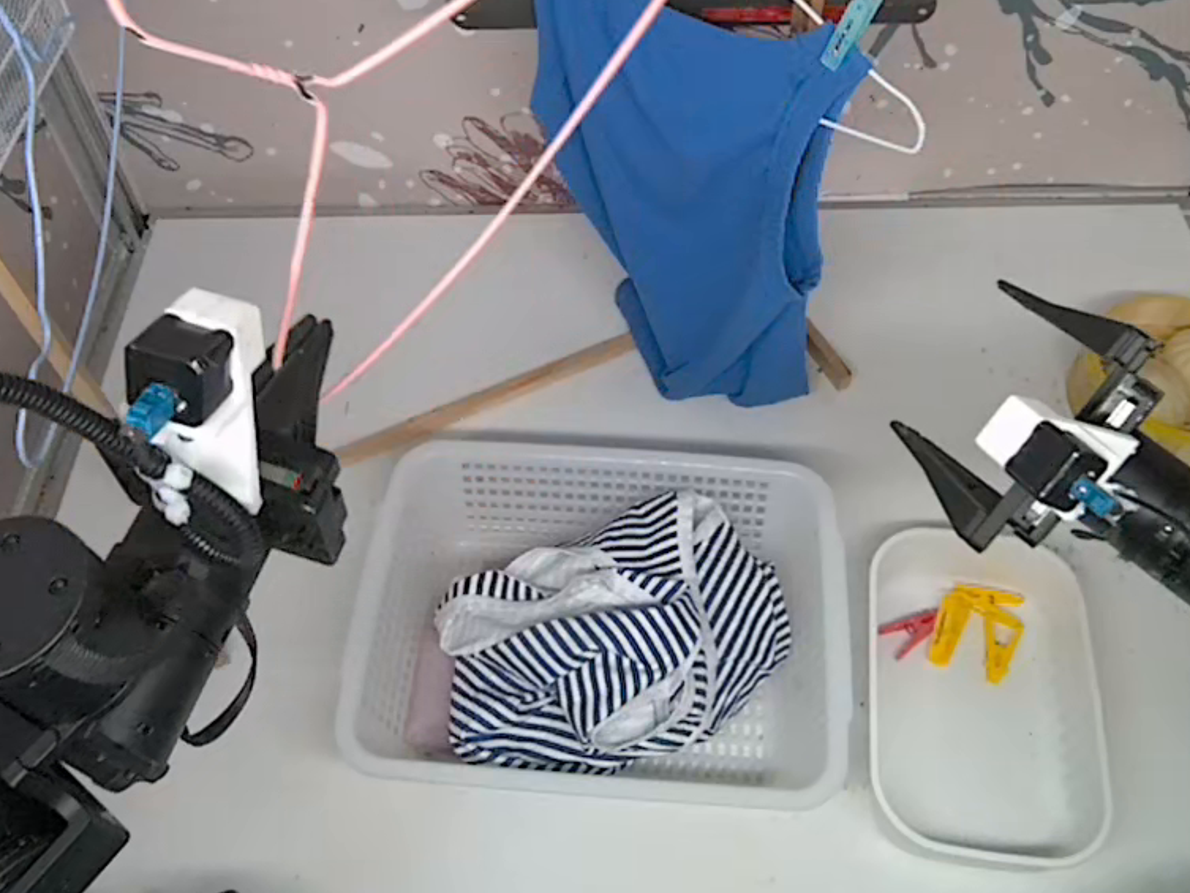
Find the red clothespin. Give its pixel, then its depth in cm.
(914, 629), 92.2 cm
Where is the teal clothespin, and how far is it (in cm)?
(852, 22), 70.9 cm
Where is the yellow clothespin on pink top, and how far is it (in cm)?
(1002, 628), 93.4 cm
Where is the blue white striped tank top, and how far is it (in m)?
(637, 644), 0.777 m
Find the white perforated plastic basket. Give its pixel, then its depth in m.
(435, 511), 0.921 m
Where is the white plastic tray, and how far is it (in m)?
(1015, 768), 0.864 m
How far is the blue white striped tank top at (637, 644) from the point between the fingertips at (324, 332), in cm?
34.5
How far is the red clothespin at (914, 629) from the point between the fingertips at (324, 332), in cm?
58.2
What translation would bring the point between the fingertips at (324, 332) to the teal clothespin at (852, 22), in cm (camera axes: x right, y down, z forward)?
28.7, -18.8, 15.1
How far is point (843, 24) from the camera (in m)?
0.715
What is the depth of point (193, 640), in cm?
45.7
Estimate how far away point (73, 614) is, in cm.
37.4
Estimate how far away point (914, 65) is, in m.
1.185
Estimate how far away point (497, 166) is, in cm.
124.8
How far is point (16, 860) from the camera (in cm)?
40.2
